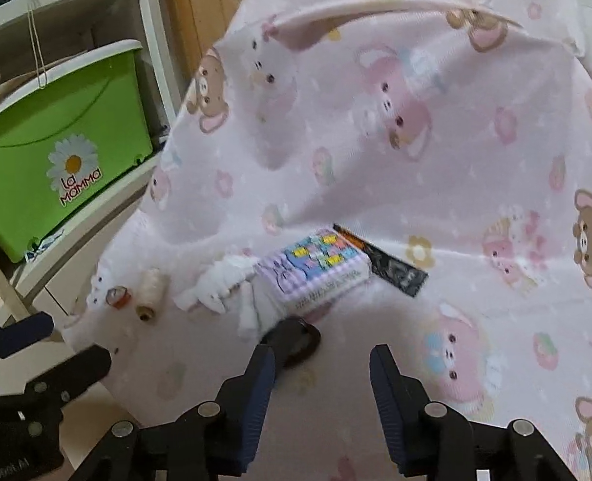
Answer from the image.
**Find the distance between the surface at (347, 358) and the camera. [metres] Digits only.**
0.179

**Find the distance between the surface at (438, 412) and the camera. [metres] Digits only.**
0.062

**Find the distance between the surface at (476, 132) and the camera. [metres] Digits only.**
0.174

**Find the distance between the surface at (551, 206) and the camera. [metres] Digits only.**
0.177

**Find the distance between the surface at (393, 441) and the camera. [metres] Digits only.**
0.064

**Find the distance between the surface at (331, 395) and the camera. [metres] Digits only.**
0.160

